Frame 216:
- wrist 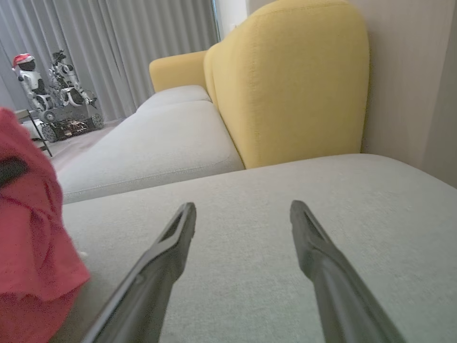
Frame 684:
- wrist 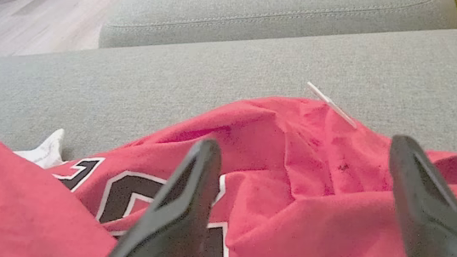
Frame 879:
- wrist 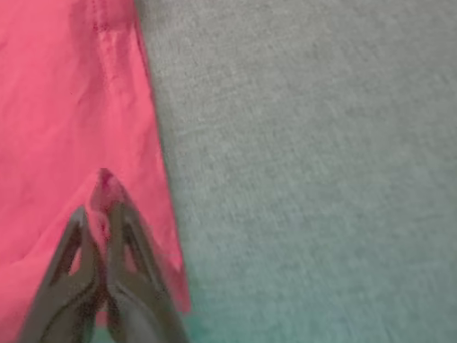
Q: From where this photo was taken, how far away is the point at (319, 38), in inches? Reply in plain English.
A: The distance between the camera and the point at (319, 38) comes out to 7 inches.
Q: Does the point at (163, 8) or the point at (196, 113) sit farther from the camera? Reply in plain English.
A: Looking at the point at (163, 8) and the point at (196, 113), the one further back is the point at (163, 8).
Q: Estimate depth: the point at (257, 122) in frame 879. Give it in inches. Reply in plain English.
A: From the lens, the point at (257, 122) in frame 879 is about 7 inches away.
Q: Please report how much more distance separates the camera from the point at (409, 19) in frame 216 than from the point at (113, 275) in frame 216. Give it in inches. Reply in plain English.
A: Along the optical axis, the point at (409, 19) in frame 216 is offset behind the point at (113, 275) in frame 216 by 7 inches.
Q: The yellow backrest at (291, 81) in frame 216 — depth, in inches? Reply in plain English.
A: The yellow backrest at (291, 81) in frame 216 sits 20 inches from the camera.
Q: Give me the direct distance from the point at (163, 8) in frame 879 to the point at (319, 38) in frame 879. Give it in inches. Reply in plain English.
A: The point at (163, 8) in frame 879 and the point at (319, 38) in frame 879 are 3 inches apart.
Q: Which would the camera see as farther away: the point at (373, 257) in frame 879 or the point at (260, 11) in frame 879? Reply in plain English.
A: When the point at (373, 257) in frame 879 and the point at (260, 11) in frame 879 are compared by camera distance, the farther is the point at (260, 11) in frame 879.
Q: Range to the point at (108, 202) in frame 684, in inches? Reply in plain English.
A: The point at (108, 202) in frame 684 is at a depth of 10 inches.
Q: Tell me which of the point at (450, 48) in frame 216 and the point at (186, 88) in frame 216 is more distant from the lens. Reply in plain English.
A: Between the point at (450, 48) in frame 216 and the point at (186, 88) in frame 216, the more distant from the lens is the point at (186, 88) in frame 216.
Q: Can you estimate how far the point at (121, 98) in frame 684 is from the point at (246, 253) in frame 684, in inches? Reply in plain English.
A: From the point at (246, 253) in frame 684 to the point at (121, 98) in frame 684 it is 9 inches.
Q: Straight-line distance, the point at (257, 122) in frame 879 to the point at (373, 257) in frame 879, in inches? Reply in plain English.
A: Straight-line distance, the point at (257, 122) in frame 879 to the point at (373, 257) in frame 879: 2 inches.
